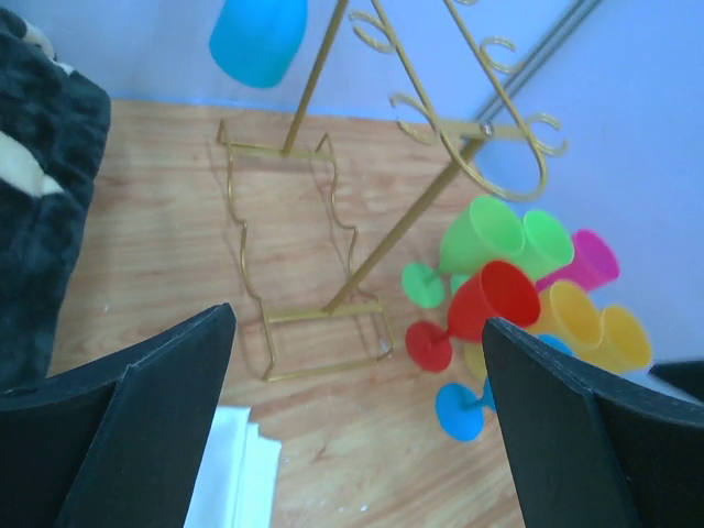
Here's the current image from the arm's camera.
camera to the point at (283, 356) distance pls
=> 0.489 m.
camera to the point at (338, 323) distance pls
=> 0.543 m.
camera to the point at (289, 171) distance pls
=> 0.632 m.
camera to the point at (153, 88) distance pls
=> 0.570 m.
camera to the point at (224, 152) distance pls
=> 0.596 m.
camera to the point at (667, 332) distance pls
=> 0.691 m.
